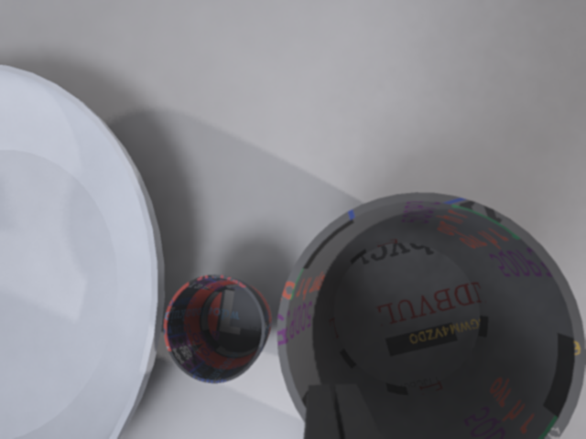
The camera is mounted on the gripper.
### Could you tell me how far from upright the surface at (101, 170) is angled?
approx. 66 degrees

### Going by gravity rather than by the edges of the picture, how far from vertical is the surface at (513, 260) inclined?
approx. 4 degrees

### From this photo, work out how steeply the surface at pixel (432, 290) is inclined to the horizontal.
approx. 0 degrees

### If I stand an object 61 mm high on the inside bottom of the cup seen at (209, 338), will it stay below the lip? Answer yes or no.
no

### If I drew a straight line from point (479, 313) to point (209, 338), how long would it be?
approx. 134 mm

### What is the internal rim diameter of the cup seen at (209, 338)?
approx. 44 mm

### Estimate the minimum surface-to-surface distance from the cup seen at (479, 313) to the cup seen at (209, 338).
approx. 18 mm

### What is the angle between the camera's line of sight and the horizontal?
approx. 77 degrees

